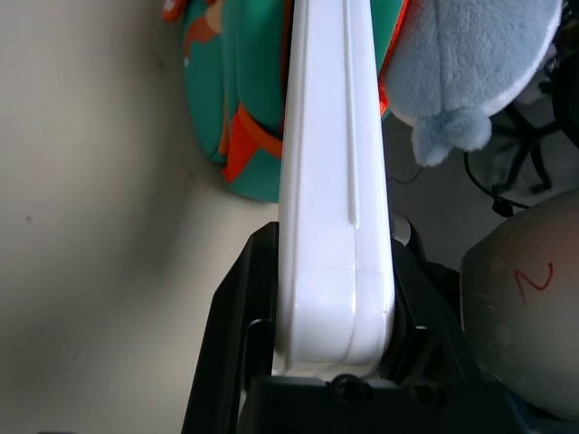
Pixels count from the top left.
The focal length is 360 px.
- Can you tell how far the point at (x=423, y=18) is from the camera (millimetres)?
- approx. 165 millimetres
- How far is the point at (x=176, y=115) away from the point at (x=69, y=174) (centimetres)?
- approx. 10.4 centimetres
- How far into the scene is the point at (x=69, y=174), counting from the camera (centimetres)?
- approx. 27.7 centimetres
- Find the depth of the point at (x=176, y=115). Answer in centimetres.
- approx. 32.7 centimetres
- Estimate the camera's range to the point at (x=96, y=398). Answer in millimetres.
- approx. 247 millimetres
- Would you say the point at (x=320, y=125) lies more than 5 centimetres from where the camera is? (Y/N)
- Y
